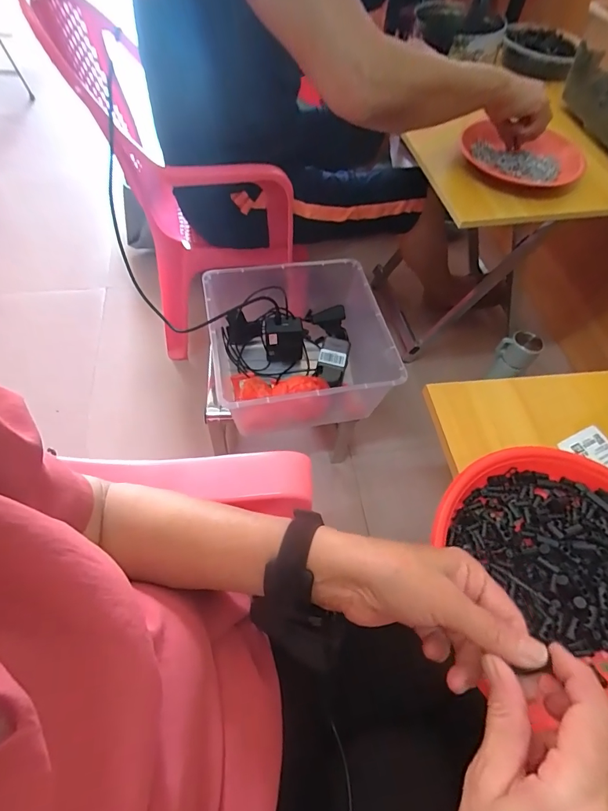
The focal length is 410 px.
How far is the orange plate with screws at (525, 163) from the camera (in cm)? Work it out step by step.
Edges: (461, 145), (585, 165)
True span ≈ 20.3 cm
Apparent span = √((585 - 461)² + (165 - 145)²) = 126 px
Depth = focal length · true span / apparent span = 410 · 20.3 / 126 = 66.1 cm
